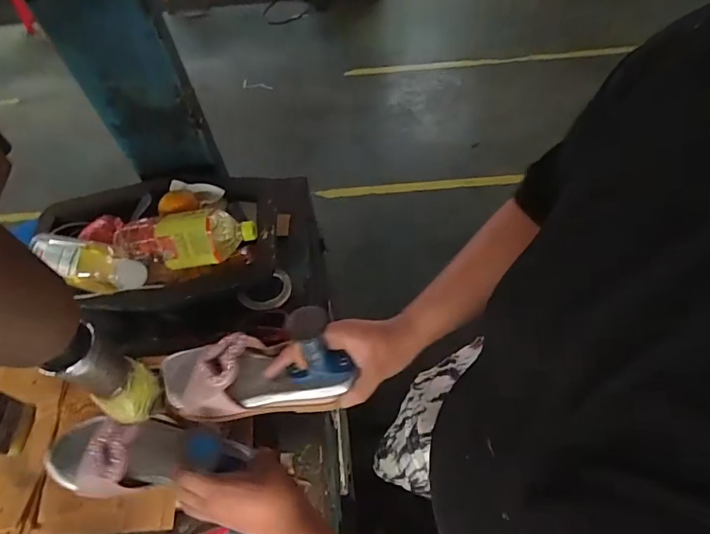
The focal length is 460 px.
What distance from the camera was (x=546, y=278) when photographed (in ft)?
1.221

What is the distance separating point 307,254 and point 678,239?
737 mm

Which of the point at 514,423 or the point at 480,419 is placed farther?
the point at 480,419

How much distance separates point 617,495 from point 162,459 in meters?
0.498

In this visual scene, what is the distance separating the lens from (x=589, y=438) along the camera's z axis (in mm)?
228

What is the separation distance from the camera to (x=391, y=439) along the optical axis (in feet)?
2.767

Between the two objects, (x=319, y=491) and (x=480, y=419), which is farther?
(x=319, y=491)

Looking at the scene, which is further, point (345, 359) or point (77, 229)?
point (77, 229)

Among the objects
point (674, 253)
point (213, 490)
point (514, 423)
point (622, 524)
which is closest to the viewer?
point (622, 524)

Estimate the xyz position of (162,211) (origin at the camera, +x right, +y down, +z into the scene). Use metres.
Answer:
(-0.331, -0.095, 0.784)

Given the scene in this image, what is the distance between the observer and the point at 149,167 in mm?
892

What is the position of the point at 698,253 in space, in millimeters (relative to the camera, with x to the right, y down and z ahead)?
(242, -9, 321)

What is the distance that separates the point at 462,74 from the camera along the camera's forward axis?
92.44 inches

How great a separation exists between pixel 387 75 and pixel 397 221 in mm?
856

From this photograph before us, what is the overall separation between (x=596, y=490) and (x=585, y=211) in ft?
0.686

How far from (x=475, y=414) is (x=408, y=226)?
1897mm

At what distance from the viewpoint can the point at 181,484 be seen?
486mm

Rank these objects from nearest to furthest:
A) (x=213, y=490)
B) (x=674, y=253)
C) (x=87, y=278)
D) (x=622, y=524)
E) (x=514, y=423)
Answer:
(x=622, y=524) < (x=514, y=423) < (x=674, y=253) < (x=213, y=490) < (x=87, y=278)

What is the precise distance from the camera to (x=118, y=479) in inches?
19.60

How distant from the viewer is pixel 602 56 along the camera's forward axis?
7.491 feet

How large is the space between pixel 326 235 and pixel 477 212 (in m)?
0.727

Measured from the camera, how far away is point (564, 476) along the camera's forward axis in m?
0.238

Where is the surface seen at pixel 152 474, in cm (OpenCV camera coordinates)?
(-23.5, 24.0, 53.0)
